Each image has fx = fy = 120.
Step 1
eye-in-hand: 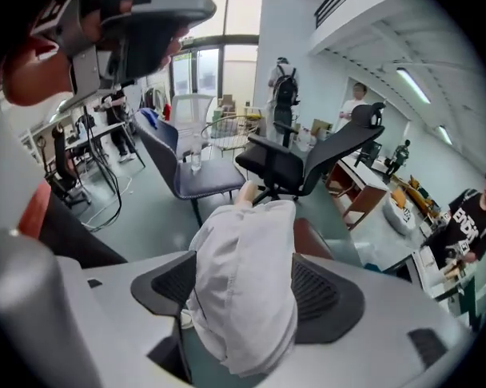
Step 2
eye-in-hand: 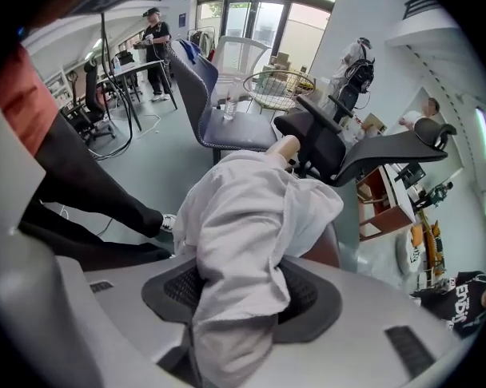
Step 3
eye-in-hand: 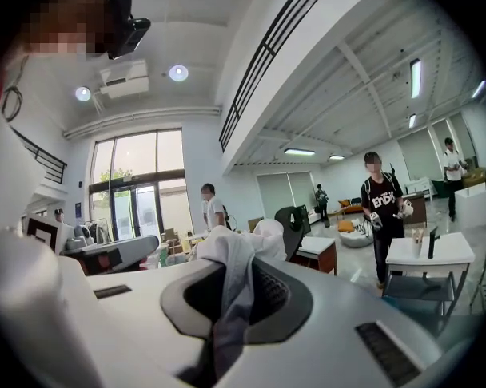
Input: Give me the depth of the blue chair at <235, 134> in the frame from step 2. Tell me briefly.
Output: Maybe 21.1 inches.
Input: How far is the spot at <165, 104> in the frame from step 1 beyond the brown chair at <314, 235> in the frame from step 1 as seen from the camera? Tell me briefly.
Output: That's about 83.5 inches.
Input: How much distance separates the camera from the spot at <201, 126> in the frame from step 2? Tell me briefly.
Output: 17.8 inches from the camera.
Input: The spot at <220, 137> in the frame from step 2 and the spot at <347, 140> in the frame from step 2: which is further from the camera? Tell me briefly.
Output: It's the spot at <347, 140> in the frame from step 2.
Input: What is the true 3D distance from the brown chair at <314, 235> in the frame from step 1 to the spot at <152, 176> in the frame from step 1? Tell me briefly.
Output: I'd say 69.5 inches.
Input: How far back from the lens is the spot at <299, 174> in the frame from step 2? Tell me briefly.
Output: Maybe 35.5 inches.
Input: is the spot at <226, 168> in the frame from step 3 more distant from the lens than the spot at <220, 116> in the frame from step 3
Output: No.
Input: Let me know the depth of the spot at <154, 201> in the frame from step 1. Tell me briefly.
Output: Roughly 41.7 inches.
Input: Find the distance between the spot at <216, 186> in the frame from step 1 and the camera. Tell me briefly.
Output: Its depth is about 24.0 inches.
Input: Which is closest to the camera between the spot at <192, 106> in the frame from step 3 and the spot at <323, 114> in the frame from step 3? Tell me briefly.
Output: The spot at <323, 114> in the frame from step 3 is closer to the camera.
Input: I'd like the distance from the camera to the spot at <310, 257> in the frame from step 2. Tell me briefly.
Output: Approximately 12.5 inches.
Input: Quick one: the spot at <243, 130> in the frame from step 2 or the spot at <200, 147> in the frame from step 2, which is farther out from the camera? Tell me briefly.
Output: The spot at <200, 147> in the frame from step 2 is deeper.
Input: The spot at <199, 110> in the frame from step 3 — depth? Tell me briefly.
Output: The camera is 139.5 inches from the spot at <199, 110> in the frame from step 3.
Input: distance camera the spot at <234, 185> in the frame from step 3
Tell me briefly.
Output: Depth: 153.7 inches.
